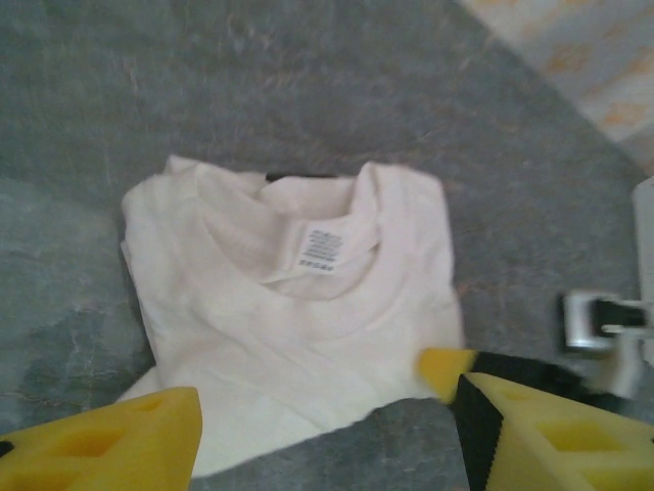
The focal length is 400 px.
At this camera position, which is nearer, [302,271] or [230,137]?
[302,271]

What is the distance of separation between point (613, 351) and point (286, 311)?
189 mm

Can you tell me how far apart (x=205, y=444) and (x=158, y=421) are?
15.3 centimetres

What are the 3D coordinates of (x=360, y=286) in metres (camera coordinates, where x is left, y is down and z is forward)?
(-0.022, 0.024, 0.237)

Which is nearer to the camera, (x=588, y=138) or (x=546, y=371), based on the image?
(x=546, y=371)

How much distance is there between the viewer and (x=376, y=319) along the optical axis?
24.1cm

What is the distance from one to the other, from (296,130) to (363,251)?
4.90 inches

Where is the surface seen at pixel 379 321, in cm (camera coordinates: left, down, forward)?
(-3.5, 4.5, 24.2)

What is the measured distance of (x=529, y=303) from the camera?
1.416ft

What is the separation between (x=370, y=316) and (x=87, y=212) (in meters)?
0.174

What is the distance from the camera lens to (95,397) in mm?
214

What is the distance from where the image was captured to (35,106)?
22.4cm

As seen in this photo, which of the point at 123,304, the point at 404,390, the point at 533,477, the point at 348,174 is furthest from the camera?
the point at 348,174

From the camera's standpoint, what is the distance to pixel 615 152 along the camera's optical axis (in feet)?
2.033

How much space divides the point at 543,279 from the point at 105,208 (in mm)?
441

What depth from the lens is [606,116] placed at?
58.1cm

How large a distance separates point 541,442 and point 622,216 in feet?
2.221

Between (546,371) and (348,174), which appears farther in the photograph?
(348,174)

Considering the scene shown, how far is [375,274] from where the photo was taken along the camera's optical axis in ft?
0.801

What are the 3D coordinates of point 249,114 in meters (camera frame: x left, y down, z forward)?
(0.053, -0.097, 0.295)

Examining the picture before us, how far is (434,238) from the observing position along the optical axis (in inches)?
11.38

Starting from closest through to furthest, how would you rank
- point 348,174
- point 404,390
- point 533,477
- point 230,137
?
point 533,477
point 404,390
point 230,137
point 348,174

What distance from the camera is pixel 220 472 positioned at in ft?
0.787
